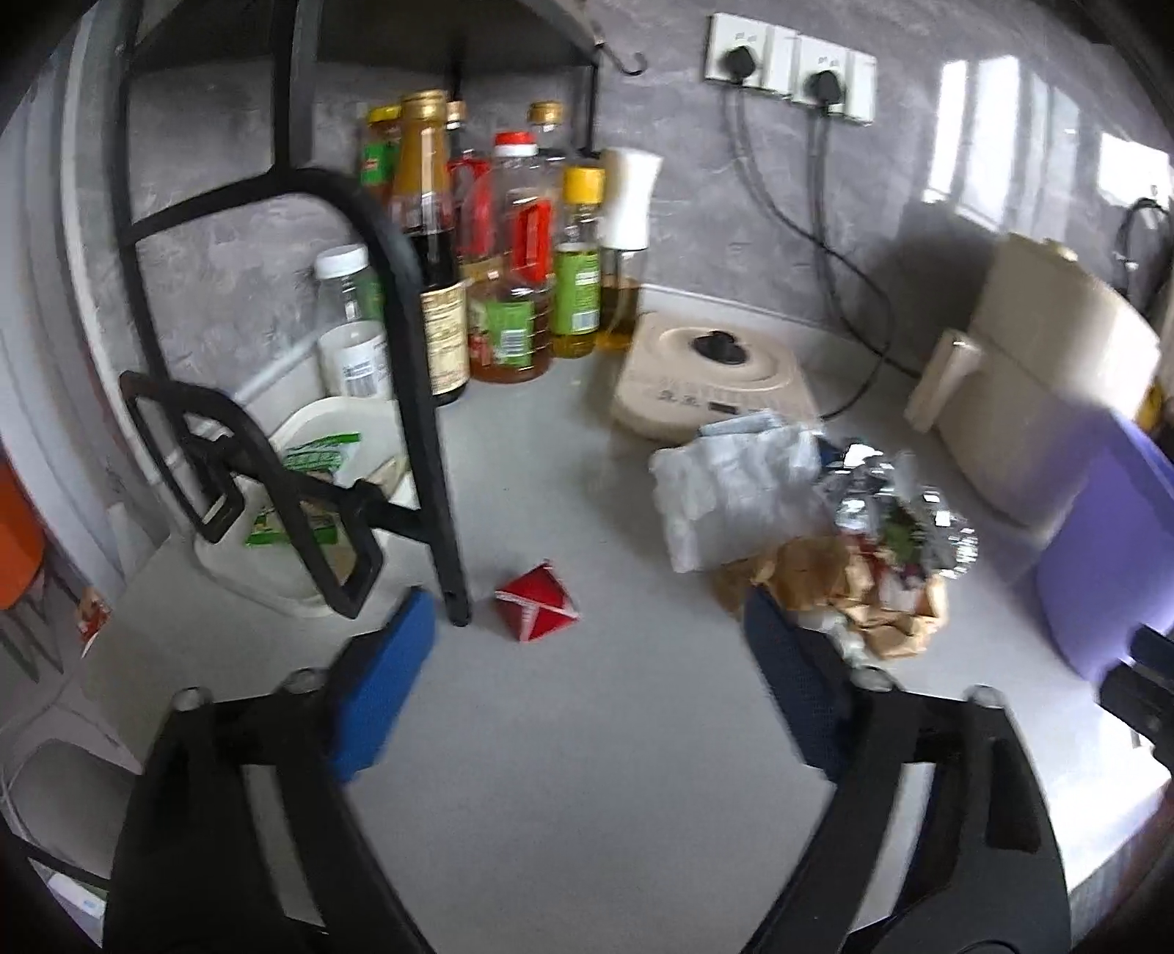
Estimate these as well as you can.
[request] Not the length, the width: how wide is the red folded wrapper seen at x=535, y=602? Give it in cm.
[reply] 3.6 centimetres
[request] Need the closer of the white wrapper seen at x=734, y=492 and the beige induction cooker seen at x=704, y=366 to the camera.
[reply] The white wrapper
